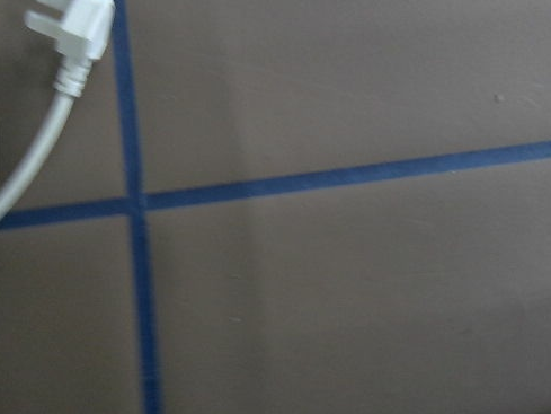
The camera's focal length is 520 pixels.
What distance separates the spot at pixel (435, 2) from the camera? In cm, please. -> 29.6 cm
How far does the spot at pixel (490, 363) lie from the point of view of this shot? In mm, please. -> 282 mm
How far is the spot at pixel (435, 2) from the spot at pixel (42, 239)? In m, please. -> 0.257 m
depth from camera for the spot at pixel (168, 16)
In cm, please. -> 29.8 cm
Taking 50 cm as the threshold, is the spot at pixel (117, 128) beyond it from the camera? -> no
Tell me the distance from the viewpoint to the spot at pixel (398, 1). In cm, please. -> 29.6 cm
